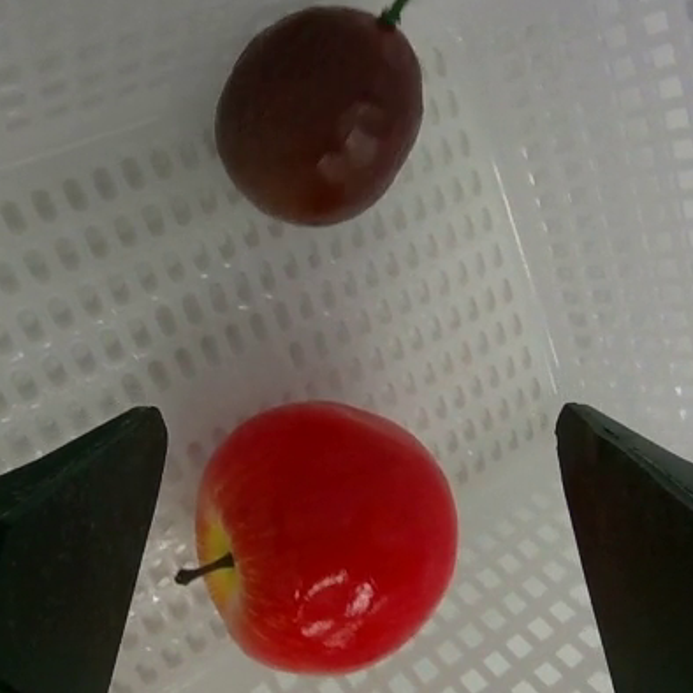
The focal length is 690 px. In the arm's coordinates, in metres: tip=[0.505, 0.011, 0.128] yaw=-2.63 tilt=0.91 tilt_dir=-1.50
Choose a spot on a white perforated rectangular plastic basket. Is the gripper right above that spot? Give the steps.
White perforated rectangular plastic basket: pixel (25, 255)
Where the gripper would land: (223, 371)
Offset right in the picture ≈ -0.061 m
Offset up in the picture ≈ 0.039 m
Picture right, in the arm's axes = (cos(yaw), sin(yaw)) = (cos(-2.63), sin(-2.63)) = (-0.872, -0.490)
Picture up, in the arm's axes = (-sin(yaw), cos(yaw)) = (0.490, -0.872)
Move = offset right × picture right + offset up × picture up = -0.061 × (-0.872, -0.490) + 0.039 × (0.490, -0.872) = (0.072, -0.004) m
Target = tip + move = (0.505, 0.011) + (0.072, -0.004) = (0.577, 0.007) m
Length of the move = √(0.072² + (-0.004)²) = 0.072 m
Lined up (within 0.02 m)? 0.072 ≥ 0.02, so no
